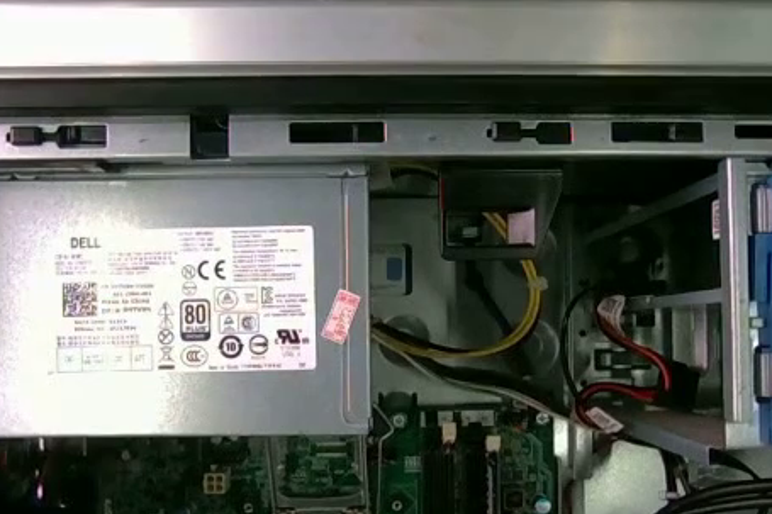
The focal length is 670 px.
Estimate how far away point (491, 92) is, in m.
0.186
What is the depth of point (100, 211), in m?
0.197
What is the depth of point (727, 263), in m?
0.196
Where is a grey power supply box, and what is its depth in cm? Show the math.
Pixel: (151, 301)
Edges: (142, 171), (145, 433)
Apparent size = sqrt((145 - 142)^2 + (433 - 171)^2) = 262 px
Actual size ≈ 7.7 cm
Distance from the camera = focal length * actual size / apparent size = 670 * 7.7 / 262 = 19.7 cm
